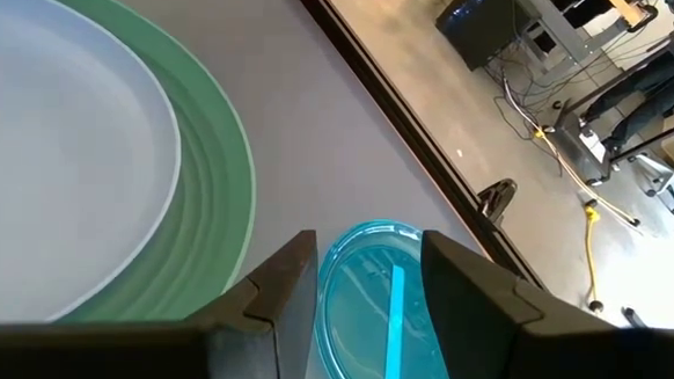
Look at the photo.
Q: How far does pixel (337, 238) lie from the point of view of this shot?
A: approx. 29.4 centimeters
Q: Please compute the straight-line distance between pixel (602, 133) and pixel (337, 238).
A: approx. 312.3 centimeters
Q: If I'm looking through this camera, how far away is pixel (320, 26)?
A: approx. 41.8 centimeters
Q: How far into the scene is pixel (602, 133), counting from the camera?
A: approx. 271.0 centimeters
Q: Quick one: depth of pixel (396, 15)?
A: approx. 235.5 centimeters
Q: Depth estimate for pixel (288, 339), please.
A: approx. 6.8 centimeters
Q: From where this photo was taken, how far away is pixel (632, 172)?
A: approx. 313.1 centimeters
